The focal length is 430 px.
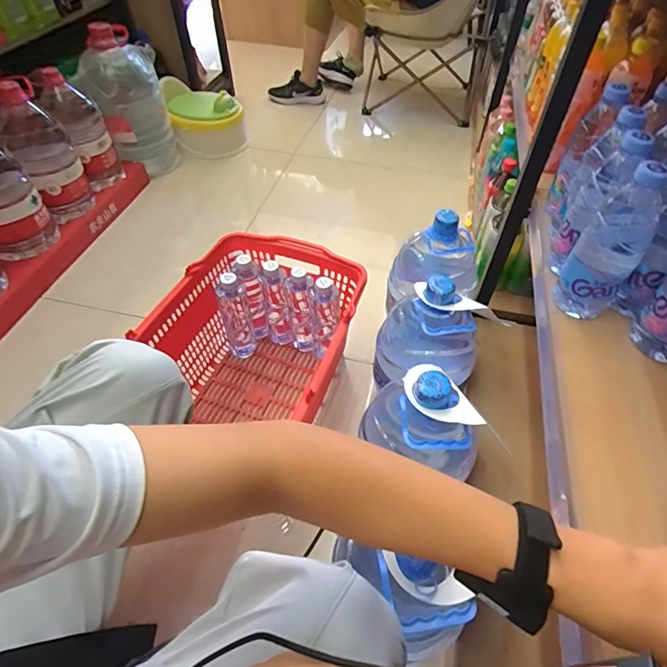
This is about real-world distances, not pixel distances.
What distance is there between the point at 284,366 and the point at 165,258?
0.570 metres

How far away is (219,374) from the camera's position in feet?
3.193

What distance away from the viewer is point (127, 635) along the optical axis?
481 millimetres

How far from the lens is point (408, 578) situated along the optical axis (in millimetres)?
464

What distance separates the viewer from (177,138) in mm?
1395

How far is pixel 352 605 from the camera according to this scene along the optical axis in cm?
36.9

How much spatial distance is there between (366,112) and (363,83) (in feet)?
0.784

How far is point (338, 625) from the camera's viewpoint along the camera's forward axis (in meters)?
0.352

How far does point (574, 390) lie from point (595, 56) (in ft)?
1.667

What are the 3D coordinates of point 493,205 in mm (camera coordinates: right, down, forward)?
(375, -300, 976)

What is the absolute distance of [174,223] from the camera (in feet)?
4.209

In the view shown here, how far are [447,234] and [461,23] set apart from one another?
1180 millimetres

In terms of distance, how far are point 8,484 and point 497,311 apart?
0.941 m

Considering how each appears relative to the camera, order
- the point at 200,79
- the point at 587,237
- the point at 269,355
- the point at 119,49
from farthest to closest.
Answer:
the point at 200,79, the point at 119,49, the point at 269,355, the point at 587,237

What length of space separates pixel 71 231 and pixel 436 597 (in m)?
1.192

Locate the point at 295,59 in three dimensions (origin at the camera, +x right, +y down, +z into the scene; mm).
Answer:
(-172, -1271, 1967)

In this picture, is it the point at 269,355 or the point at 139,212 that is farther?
the point at 139,212

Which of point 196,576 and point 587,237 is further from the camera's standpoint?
point 196,576

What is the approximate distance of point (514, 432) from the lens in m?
0.758

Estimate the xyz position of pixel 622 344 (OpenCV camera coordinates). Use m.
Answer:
(0.362, 0.014, 0.520)

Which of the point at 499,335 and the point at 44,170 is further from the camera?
the point at 44,170

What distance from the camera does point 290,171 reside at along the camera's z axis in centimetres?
164.6

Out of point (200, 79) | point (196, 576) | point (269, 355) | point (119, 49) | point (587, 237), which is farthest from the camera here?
point (200, 79)
